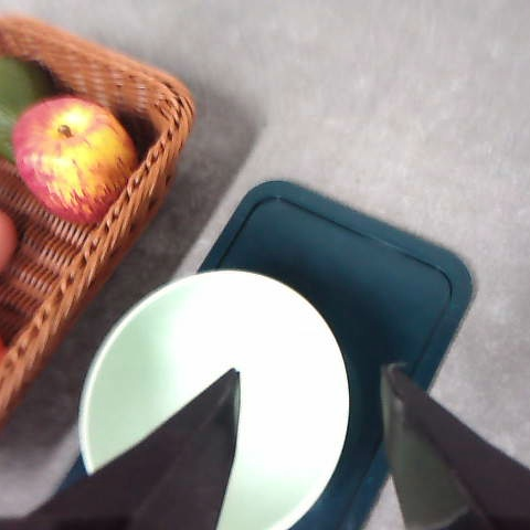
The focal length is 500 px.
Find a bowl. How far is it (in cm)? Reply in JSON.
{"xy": [212, 322], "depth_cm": 28.3}
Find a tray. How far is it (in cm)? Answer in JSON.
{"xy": [391, 293], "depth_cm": 30.7}
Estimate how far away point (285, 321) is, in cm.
26.9
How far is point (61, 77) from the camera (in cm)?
35.2
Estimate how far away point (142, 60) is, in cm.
40.2
